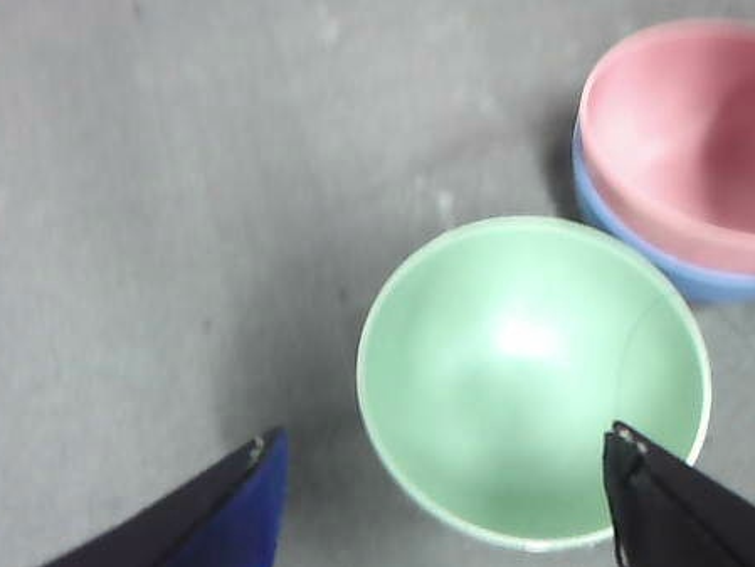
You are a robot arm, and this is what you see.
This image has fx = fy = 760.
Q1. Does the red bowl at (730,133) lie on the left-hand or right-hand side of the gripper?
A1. right

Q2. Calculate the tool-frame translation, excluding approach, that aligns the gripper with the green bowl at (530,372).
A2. right 4.2 centimetres, down 10.1 centimetres

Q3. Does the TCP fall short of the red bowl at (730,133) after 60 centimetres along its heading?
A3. no

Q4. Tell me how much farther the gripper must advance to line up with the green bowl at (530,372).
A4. about 23.4 centimetres

